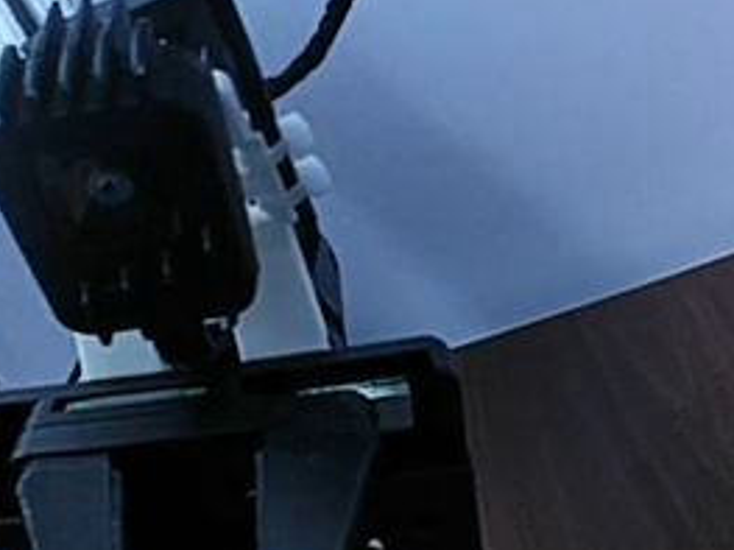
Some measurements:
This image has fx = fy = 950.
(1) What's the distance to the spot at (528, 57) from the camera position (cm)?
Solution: ~71.1 cm
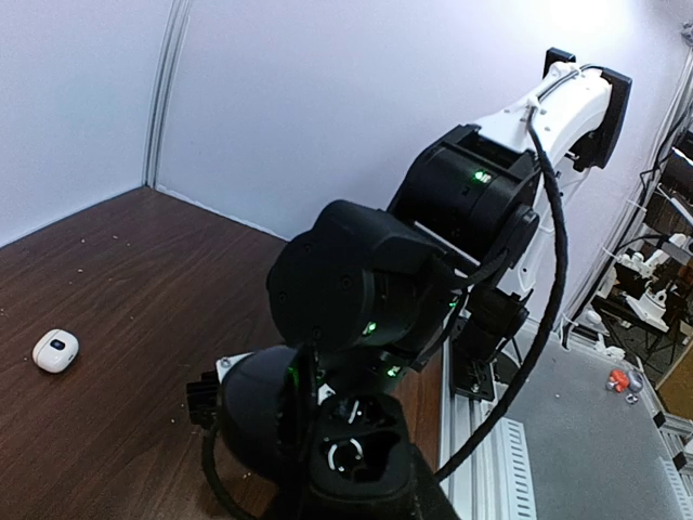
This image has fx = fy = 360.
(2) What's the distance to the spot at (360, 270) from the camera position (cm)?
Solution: ~14.8 cm
